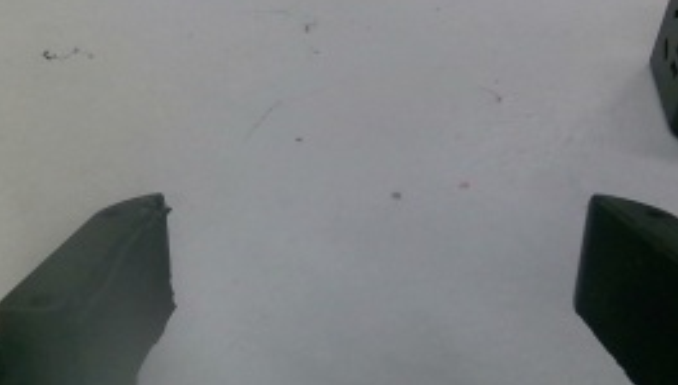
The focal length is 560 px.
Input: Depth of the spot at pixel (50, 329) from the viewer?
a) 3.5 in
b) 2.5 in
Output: b)
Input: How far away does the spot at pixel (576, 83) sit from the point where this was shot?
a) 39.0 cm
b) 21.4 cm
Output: b)
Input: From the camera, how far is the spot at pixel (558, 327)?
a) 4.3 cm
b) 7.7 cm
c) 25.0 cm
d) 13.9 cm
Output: d)
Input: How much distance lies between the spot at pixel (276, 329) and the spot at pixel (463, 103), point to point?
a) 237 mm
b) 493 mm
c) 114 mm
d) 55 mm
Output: c)
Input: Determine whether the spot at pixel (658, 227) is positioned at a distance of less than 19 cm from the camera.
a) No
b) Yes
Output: b)
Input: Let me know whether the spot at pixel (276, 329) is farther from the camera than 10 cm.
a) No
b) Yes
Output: b)
